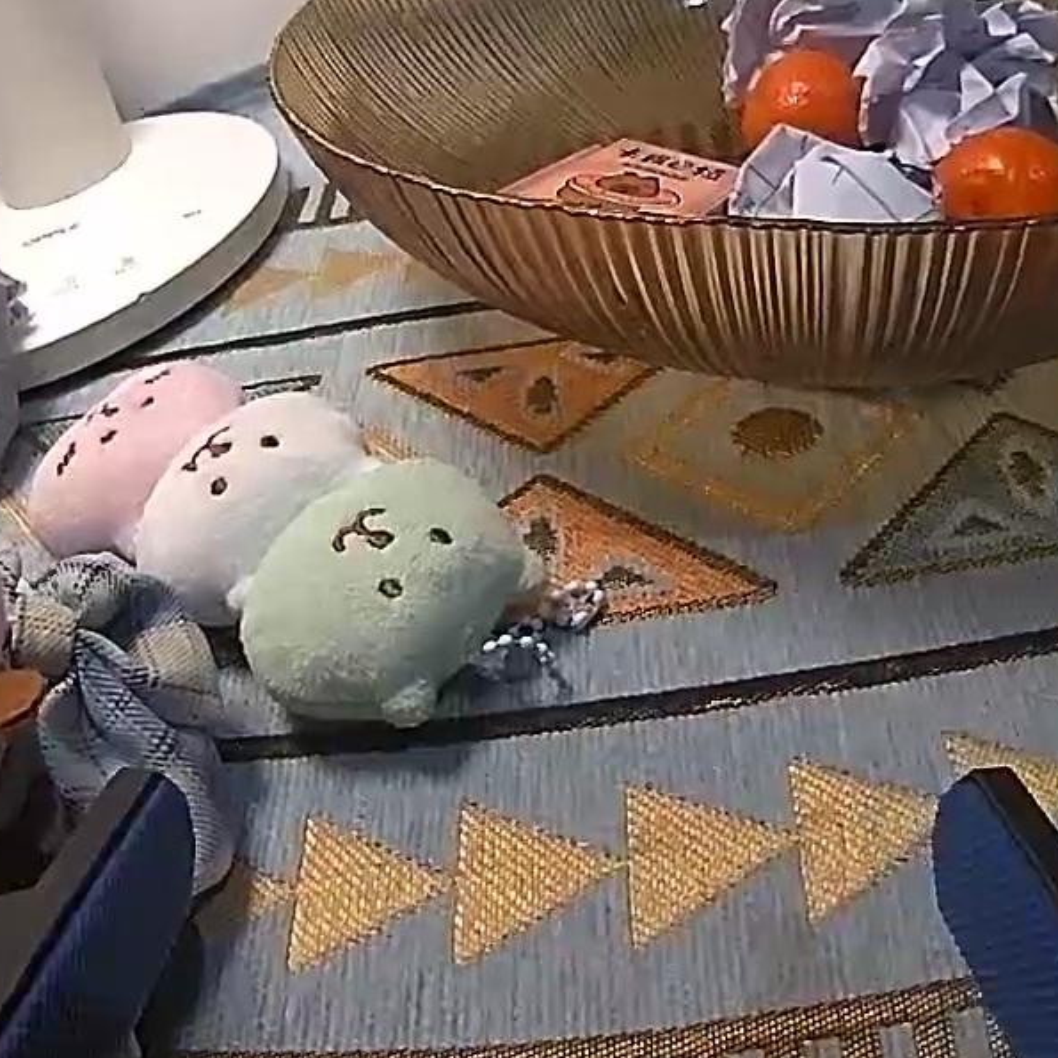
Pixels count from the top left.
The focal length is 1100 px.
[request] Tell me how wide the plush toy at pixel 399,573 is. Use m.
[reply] 0.050 m
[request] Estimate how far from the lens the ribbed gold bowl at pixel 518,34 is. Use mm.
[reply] 332 mm
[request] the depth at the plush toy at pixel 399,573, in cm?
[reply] 17.7 cm
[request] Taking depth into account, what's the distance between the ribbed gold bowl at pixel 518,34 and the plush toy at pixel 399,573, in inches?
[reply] 8.8 in
